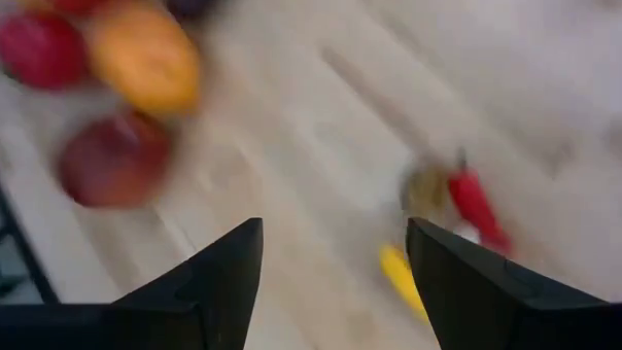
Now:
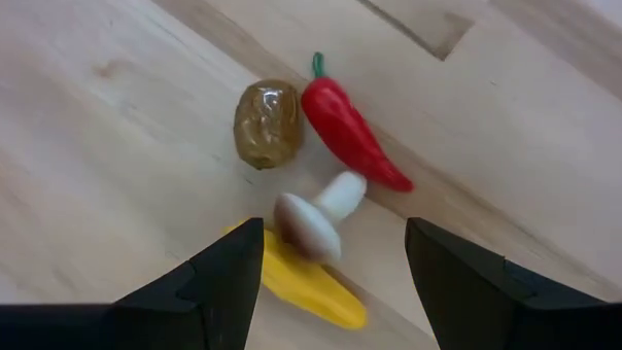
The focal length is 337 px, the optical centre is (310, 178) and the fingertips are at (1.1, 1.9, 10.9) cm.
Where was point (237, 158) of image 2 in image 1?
[396, 209]
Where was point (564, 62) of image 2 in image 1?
out of view
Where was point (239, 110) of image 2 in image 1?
[406, 186]
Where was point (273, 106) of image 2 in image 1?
[429, 185]
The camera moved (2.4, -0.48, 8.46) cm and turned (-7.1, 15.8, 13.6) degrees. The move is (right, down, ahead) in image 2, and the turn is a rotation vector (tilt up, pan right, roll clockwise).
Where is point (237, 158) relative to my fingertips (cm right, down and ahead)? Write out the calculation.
Same point in image 1: (396, 209)
Lens distortion: small
Without the rotation = (396, 209) rotated by (7.1, -15.8, -13.6) degrees = (302, 157)
Parallax in x = 302 - 237 = 65 px
Pixels from centre = 302 - 310 = -8 px
Depth = (focal length × move right - pixels from centre × move ahead) / parallax = (337 × 2.4 - (-8) × 8.46) / 65 = (808.8 - (-67.68)) / 65 = 876.48 / 65 = 13.5 cm
Right of the camera = (x - centre x) × depth / focal length = (237 - 310) × 13.5 / 337 = -2.9 cm
Down from the camera = (y - centre y) × depth / focal length = (158 - 178) × 13.5 / 337 = -0.8 cm
From the fingertips = (right, down, depth) - fingertips = (-2.9, -0.8, 13.5) - (1.1, 1.9, 10.9) = (-4.0, -2.7, 2.6) cm
Between the fingers? no
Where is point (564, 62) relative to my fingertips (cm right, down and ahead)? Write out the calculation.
Same point in image 1: out of view, so can't triangulate
Depth by eye ≈ 12.0 cm
Right of the camera ≈ 9.2 cm
Down from the camera ≈ -4.2 cm
From the fingertips = (right, down, depth) - fingertips = (9.2, -4.2, 12.0) - (1.1, 1.9, 10.9) = (8.1, -6.1, 1.1) cm
Between the fingers? no
